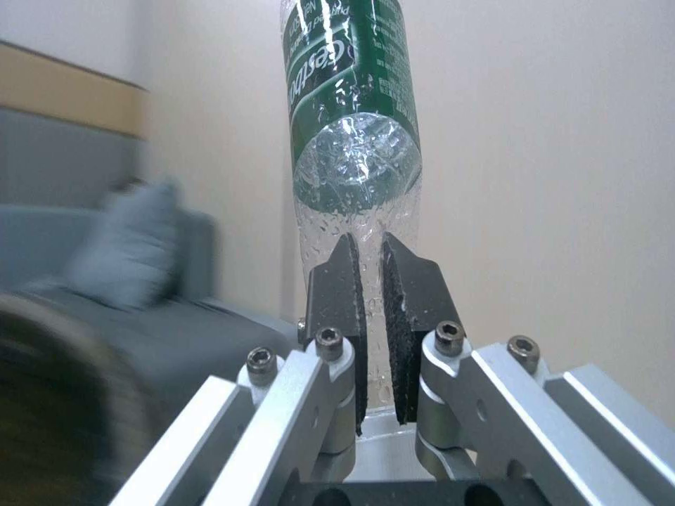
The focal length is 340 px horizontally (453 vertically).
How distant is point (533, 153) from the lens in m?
0.561

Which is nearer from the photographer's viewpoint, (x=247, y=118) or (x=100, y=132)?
(x=247, y=118)

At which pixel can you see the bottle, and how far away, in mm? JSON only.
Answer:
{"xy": [352, 119], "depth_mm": 131}

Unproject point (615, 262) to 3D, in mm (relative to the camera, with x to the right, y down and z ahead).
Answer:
(431, 10, 527)

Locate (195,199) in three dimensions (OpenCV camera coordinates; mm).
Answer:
(-562, -161, 1341)

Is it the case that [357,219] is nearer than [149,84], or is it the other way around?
[357,219]

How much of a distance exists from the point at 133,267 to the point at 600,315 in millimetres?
1243

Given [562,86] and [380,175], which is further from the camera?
[562,86]

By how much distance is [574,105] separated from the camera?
522 millimetres

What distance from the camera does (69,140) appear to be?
1658 mm

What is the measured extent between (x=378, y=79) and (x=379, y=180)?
0.030 meters

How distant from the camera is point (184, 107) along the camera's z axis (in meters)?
1.285

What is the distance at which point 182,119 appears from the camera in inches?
51.64

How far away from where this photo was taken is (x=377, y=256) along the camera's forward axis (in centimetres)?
13.1

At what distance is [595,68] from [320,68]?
1.836 ft

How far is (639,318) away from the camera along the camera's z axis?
0.517m

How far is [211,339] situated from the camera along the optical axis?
0.887 metres

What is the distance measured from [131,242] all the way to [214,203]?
291 mm
